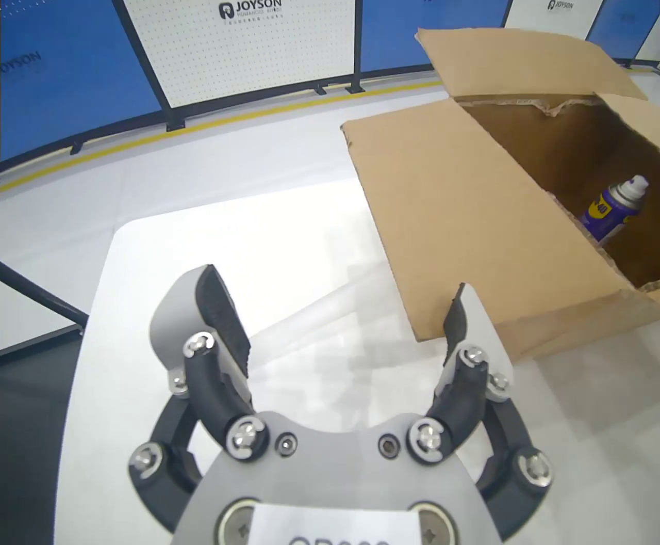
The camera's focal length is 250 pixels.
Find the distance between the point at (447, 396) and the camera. 7.5 centimeters
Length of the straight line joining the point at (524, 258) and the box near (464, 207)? 4.9 centimeters
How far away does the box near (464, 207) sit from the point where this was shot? 16.5 centimeters
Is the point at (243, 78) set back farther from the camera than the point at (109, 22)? yes
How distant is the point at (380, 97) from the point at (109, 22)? 182.6 centimeters
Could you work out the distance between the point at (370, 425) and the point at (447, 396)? 18.5 centimeters
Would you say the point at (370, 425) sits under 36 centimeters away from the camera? yes
